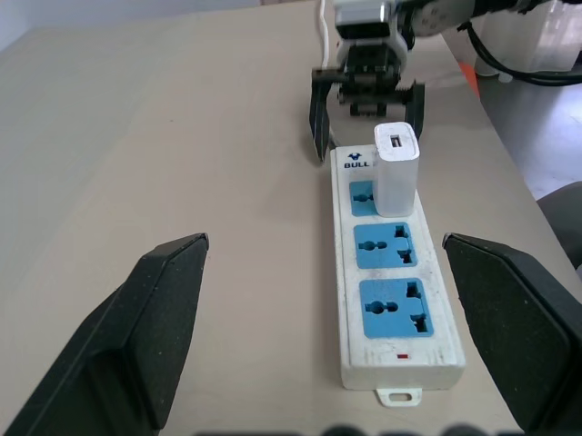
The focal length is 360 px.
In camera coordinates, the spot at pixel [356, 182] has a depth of 0.24 m.
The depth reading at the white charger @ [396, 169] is 0.20 m.
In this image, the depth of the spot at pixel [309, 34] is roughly 0.52 m.
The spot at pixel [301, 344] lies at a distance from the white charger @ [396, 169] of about 0.11 m.
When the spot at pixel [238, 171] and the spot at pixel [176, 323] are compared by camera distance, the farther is the spot at pixel [238, 171].
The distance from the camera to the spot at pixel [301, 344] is 0.19 m.
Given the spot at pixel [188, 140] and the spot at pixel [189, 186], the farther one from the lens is the spot at pixel [188, 140].
